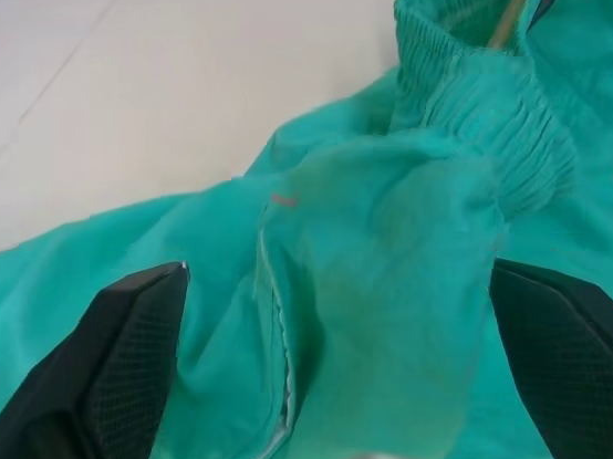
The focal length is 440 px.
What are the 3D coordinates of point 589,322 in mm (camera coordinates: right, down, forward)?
(45, 15, 69)

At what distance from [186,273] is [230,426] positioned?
39 millimetres

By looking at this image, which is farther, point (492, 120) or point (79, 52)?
point (79, 52)

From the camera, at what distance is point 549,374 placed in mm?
78

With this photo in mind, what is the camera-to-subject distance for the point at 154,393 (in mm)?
81

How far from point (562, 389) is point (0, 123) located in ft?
0.98

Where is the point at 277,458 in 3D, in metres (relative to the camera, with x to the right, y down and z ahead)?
(-0.007, 0.057, 0.106)

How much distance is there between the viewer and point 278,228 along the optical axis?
0.357 ft

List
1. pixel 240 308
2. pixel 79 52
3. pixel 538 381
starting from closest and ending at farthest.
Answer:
pixel 538 381, pixel 240 308, pixel 79 52

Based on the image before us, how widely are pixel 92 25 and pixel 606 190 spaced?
1.080ft

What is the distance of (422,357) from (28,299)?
0.368 feet

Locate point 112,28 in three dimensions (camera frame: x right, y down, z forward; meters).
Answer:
(-0.137, -0.143, 0.307)

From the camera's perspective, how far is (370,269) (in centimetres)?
9.3

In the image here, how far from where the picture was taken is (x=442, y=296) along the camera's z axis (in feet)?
0.28

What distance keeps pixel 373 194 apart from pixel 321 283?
24mm

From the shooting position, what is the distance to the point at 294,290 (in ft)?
0.35

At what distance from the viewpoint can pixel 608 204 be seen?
0.16m

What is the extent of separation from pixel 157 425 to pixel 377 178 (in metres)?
0.07

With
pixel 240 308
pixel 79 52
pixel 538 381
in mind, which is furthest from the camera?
pixel 79 52

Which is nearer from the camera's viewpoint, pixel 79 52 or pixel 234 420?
pixel 234 420

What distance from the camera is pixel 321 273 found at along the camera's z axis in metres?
0.10

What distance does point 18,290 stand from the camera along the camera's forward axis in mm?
128
